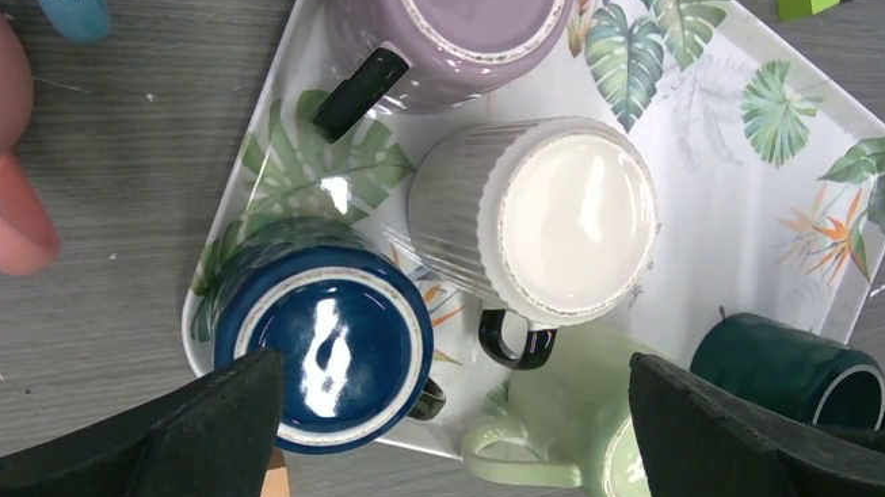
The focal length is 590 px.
If the white mug located at (530, 194) is to end up where the blue mug located at (315, 299) is now, must it go right or left in the camera view? Left.
Would packing the blue mug located at (315, 299) away shrink the tally of items left of the gripper in the camera's view? Yes.
